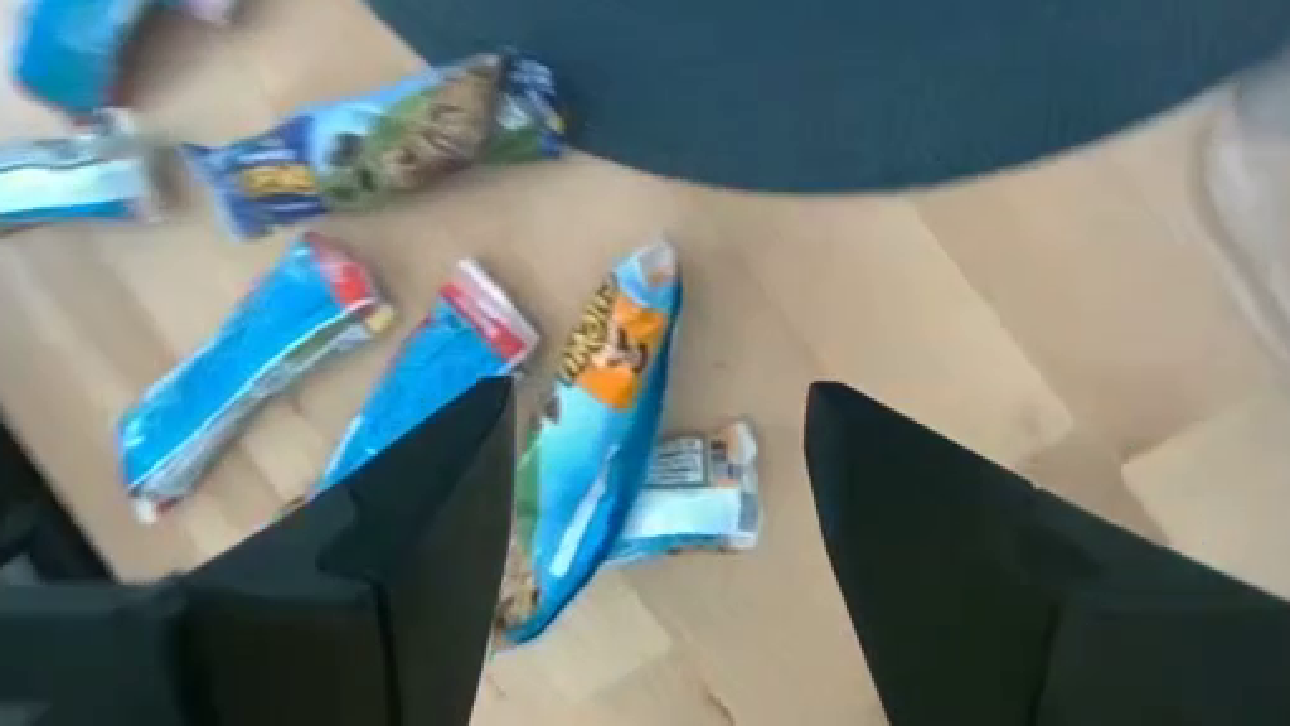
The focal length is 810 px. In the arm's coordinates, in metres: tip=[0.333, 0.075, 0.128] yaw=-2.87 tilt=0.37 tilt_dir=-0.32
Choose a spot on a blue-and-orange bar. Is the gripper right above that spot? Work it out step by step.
Blue-and-orange bar: at (598, 437)
Where the gripper would land: (778, 266)
Error right in the image ~ -0.042 m
Error up in the image ~ -0.044 m
Image right, in the arm's axes = (cos(yaw), sin(yaw)) = (cos(-2.87), sin(-2.87)) = (-0.963, -0.268)
Image up, in the arm's axes = (-sin(yaw), cos(yaw)) = (0.268, -0.963)
Move = error right * image right + error up * image up = -0.042 * (-0.963, -0.268) + (-0.044) * (0.268, -0.963) = (0.029, 0.054) m
Target = tip + move = (0.333, 0.075) + (0.029, 0.054) = (0.362, 0.129) m
Distance to move = sqrt(0.029**2 + 0.054**2) = 0.061 m
Lined up (within 0.02 m)? 0.061 >= 0.02, so no
